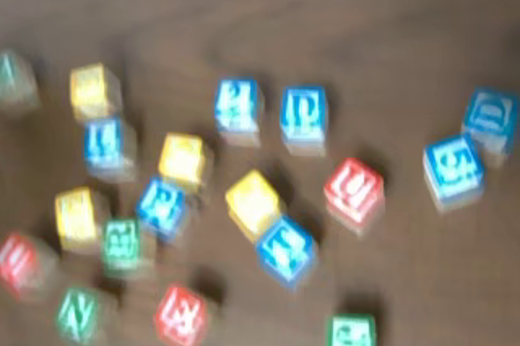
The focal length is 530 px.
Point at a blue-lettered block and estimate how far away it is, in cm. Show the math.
Position in the image: (285, 244)
Opposite edges: (270, 273), (305, 230)
Apparent size = sqrt((305 - 270)^2 + (273 - 230)^2) = 55 px
True size: about 3.7 cm
Depth = focal length * true size / apparent size = 530 * 3.7 / 55 = 35.7 cm
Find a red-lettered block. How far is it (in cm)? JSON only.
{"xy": [353, 190], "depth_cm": 35.6}
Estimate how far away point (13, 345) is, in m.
0.416
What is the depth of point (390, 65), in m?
0.405
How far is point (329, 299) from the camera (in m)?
0.370
